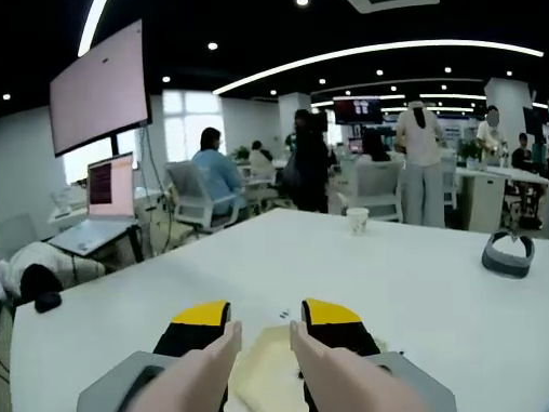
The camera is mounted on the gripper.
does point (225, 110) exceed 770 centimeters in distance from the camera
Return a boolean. False
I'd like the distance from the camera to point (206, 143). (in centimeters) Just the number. 194.6
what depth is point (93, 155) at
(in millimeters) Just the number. 3274
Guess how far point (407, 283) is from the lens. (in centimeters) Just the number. 43.4
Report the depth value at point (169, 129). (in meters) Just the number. 4.490
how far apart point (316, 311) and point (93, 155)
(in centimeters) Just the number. 479.9
